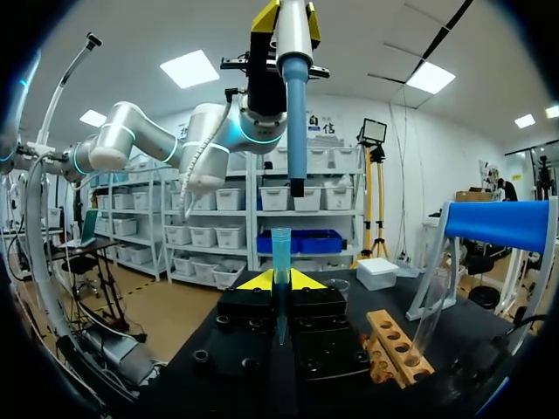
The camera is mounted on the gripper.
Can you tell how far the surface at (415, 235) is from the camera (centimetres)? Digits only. 221.8
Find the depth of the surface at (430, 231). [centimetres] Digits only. 216.1
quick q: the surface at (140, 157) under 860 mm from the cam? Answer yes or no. no
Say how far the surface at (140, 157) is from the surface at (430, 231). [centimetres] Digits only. 451.8
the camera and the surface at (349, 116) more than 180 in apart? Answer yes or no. no
